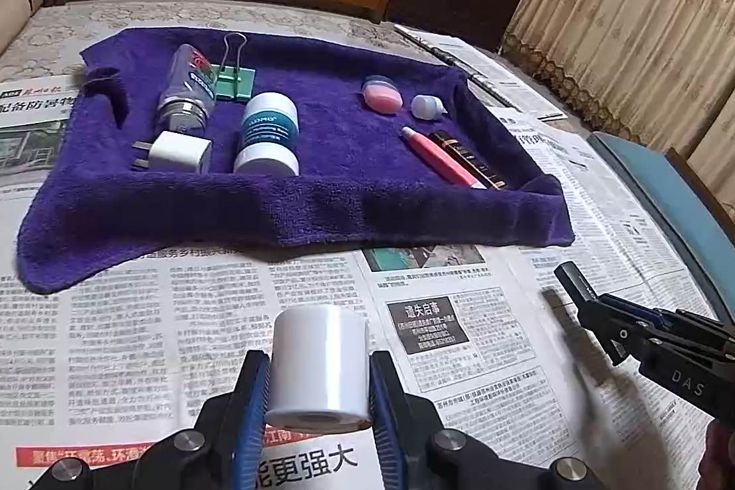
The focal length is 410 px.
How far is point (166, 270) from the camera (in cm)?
18.8
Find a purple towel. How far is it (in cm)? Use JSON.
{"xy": [100, 213], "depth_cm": 16.9}
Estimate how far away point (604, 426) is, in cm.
19.3
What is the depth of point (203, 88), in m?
0.242
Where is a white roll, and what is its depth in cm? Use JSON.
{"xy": [317, 383], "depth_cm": 9.9}
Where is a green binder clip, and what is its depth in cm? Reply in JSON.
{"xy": [232, 80], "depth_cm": 29.0}
